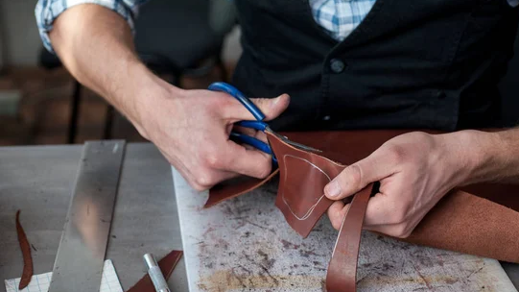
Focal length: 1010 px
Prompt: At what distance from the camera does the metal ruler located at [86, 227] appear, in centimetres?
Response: I'd say 115.4 centimetres.

